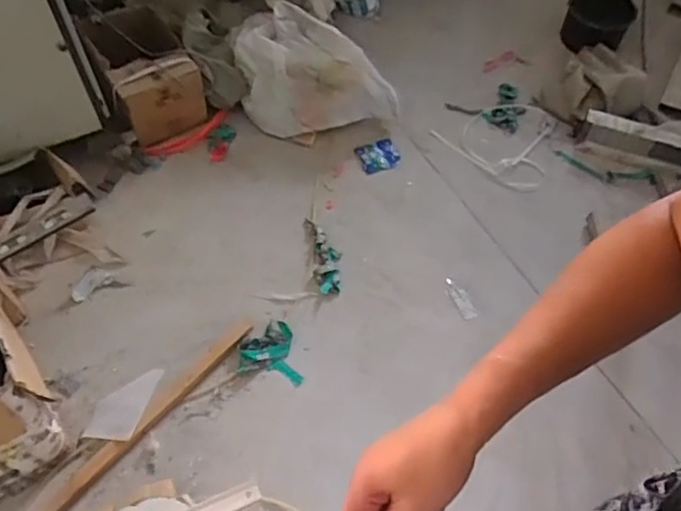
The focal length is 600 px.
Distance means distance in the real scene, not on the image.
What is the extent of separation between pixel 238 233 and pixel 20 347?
711mm

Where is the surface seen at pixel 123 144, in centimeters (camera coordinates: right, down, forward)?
(-67.5, -34.1, 191.0)

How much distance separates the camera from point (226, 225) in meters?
1.790

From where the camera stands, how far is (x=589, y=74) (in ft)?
6.233

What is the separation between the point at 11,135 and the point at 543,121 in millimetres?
1601

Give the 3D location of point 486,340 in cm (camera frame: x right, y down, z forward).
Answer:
(39.6, 23.5, 163.0)

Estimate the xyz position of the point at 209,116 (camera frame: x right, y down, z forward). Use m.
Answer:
(-0.429, -0.449, 2.021)

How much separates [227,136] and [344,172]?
0.441 meters

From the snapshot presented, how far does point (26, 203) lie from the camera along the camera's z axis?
1.729 metres

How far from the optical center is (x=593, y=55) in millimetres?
1992

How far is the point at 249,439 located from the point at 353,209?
0.753 m

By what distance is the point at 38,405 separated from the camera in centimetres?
124.6

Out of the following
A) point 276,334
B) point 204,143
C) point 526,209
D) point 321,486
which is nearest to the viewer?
point 321,486

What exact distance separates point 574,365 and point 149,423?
1271 millimetres

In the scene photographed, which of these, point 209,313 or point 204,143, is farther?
point 204,143

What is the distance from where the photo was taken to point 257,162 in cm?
193.1

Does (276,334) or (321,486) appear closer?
(321,486)

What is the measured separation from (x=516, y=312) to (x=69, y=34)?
4.557 ft

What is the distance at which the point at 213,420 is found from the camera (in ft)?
4.801

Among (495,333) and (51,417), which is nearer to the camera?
(51,417)

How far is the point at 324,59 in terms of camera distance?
1916mm

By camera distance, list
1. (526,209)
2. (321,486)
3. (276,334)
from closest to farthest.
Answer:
(321,486) → (276,334) → (526,209)

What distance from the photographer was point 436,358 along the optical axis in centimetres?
160.1
